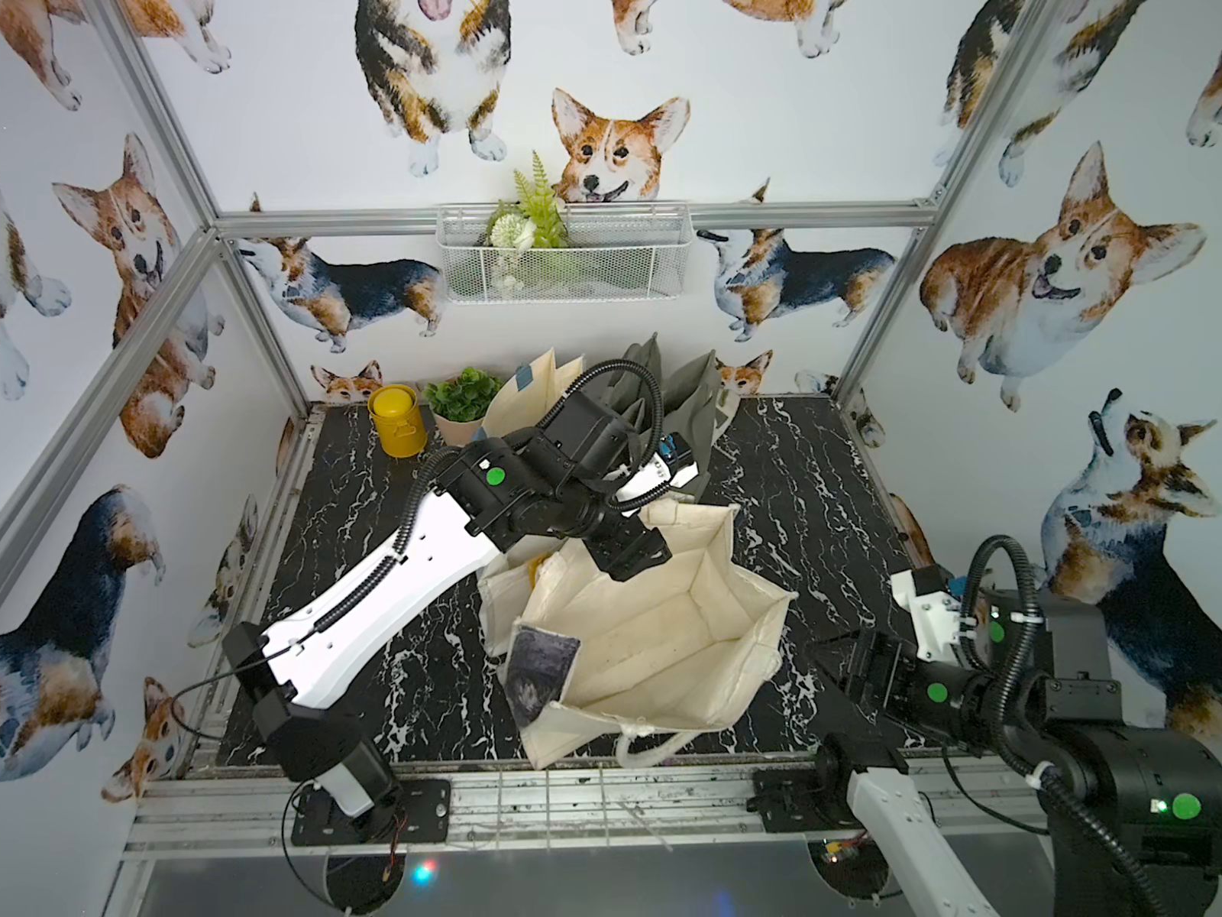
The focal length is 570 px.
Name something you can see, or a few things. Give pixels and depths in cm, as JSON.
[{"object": "aluminium frame rail structure", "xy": [489, 816], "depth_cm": 75.8}, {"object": "white wire mesh basket", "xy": [554, 258], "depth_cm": 86.8}, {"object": "yellow cylindrical canister", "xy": [400, 426], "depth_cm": 108.1}]
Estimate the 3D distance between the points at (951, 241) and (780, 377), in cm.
39.1
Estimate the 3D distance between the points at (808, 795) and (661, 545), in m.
0.476
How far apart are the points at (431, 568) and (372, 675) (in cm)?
54.4
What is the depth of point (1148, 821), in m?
0.332
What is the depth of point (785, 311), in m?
1.120
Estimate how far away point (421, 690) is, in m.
0.857
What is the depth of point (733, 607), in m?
0.771
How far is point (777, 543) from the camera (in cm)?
101.5
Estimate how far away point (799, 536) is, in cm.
102.8
